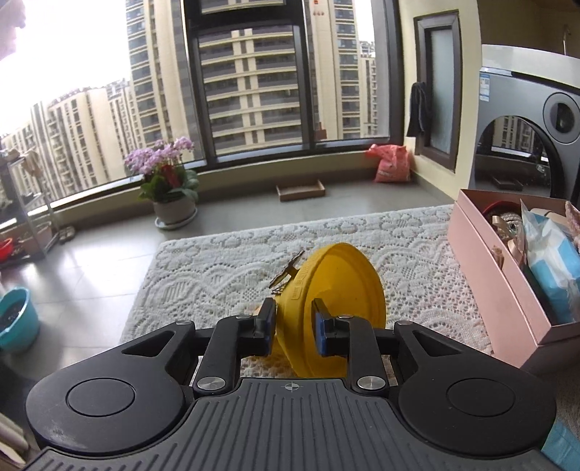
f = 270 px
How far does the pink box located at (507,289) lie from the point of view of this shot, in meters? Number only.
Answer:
0.161
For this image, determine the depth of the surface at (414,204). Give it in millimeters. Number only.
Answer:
1469
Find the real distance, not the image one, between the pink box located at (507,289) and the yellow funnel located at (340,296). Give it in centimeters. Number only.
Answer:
14.1
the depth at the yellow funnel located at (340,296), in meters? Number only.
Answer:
0.163
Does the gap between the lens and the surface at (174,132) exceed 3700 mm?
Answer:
no
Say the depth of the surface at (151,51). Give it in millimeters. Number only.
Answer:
1253
